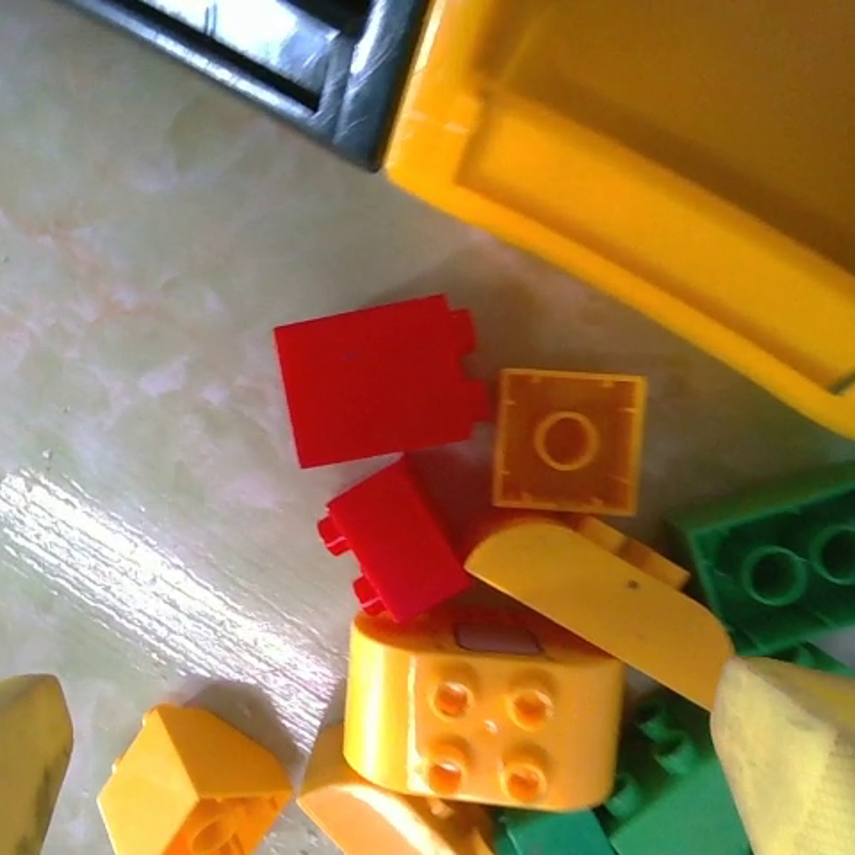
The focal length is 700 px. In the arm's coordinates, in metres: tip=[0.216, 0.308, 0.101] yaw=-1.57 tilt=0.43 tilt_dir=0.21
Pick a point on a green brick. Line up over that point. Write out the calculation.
Green brick: at (809, 553)
Going straight down, the gripper lands at: (413, 590)
Error right in the picture ≈ 0.088 m
Error up in the picture ≈ 0.005 m
Picture right, in the arm's axes = (cos(yaw), sin(yaw)) = (cos(-1.57), sin(-1.57)) = (0.001, -1.000)
Picture up, in the arm's axes = (-sin(yaw), cos(yaw)) = (1.000, 0.001)
Move = error right × picture right + error up × picture up = 0.088 × (0.001, -1.000) + 0.005 × (1.000, 0.001) = (0.005, -0.088) m
New position = tip + move = (0.216, 0.308) + (0.005, -0.088) = (0.221, 0.220) m
Length of the move = √(0.005² + (-0.088)²) = 0.088 m
Already lined up (within 0.02 m)? 0.088 ≥ 0.02, so no
